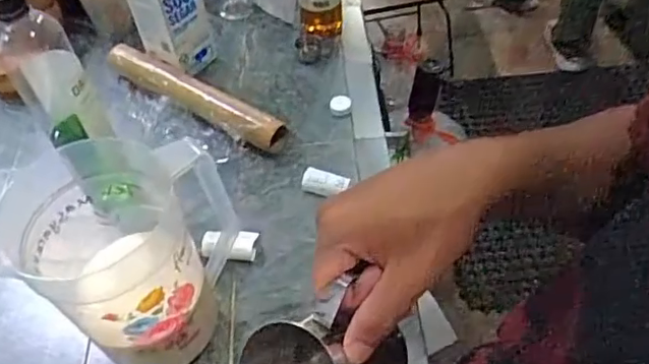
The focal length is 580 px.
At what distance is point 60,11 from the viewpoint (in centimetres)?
90.2

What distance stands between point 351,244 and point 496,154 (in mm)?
107

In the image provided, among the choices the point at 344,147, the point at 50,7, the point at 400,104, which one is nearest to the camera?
the point at 344,147

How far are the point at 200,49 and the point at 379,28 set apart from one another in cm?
140.8

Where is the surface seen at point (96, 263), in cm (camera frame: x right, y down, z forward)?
(-20.7, 7.4, 52.8)

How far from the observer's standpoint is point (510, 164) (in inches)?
13.56

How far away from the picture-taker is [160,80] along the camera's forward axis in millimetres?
808

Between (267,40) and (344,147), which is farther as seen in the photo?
(267,40)

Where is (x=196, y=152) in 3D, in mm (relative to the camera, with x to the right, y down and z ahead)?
(-102, -24, 466)

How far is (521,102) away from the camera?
5.163 ft

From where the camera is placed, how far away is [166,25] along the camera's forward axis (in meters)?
0.786

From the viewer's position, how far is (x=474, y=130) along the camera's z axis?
1550mm

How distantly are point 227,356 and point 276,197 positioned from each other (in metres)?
0.205

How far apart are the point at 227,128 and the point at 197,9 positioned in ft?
0.585

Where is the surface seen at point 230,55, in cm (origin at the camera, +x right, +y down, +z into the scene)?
(-14.3, -19.3, 88.7)

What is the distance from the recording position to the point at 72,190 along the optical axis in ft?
1.661

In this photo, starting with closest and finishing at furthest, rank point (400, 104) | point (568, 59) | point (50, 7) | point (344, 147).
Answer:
point (344, 147)
point (50, 7)
point (400, 104)
point (568, 59)

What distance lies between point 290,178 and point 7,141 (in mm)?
409

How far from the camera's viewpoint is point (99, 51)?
930 mm

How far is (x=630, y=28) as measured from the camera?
2.391 metres

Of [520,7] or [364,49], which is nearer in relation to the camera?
[364,49]

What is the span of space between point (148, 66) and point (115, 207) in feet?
1.192

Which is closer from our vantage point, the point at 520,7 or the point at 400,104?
the point at 400,104
